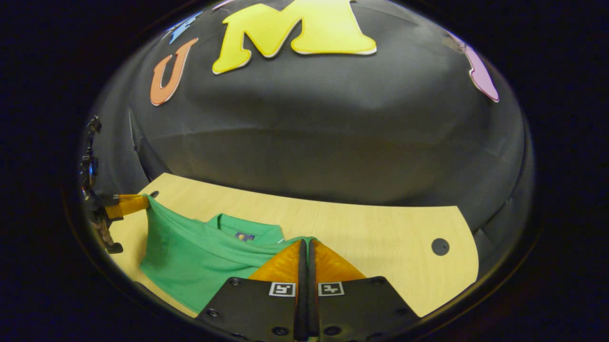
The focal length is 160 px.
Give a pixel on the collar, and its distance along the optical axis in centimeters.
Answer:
[242, 228], 27.2 centimeters

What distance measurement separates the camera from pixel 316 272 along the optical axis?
8.3 centimetres

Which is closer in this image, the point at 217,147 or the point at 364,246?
the point at 364,246

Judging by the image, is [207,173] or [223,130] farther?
[207,173]

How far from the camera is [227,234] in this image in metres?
0.232

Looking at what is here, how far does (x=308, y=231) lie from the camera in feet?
0.899

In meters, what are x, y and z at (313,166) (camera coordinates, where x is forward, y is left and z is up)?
(0.311, -0.017, 0.020)

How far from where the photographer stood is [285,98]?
240 millimetres

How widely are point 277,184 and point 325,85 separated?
10.53 inches

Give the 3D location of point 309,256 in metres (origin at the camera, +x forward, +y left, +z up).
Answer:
(0.105, -0.004, -0.073)

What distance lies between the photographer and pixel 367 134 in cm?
24.3

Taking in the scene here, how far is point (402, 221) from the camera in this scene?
0.889 ft

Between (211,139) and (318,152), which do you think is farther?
(211,139)

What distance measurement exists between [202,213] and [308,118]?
1.151ft

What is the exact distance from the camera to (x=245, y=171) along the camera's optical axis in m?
0.364

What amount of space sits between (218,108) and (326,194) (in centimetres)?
34.1

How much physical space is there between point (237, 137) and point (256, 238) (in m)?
0.244

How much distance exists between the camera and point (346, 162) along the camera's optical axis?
0.288 m
